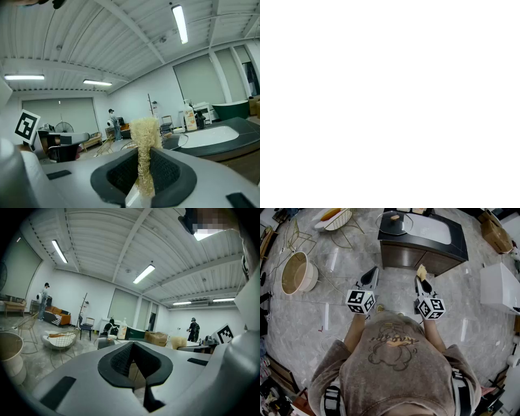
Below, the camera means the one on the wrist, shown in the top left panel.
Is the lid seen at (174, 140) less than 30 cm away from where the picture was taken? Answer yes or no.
no

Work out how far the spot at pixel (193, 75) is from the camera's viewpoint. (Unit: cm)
Around 249.8 cm.

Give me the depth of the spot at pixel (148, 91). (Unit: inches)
It's 144.3 in away.

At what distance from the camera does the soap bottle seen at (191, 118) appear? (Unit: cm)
The camera is 61.8 cm from the soap bottle seen at (191, 118).

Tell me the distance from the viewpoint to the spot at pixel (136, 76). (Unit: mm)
Estimated at 3863 mm.

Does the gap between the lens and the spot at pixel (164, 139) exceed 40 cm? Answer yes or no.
yes

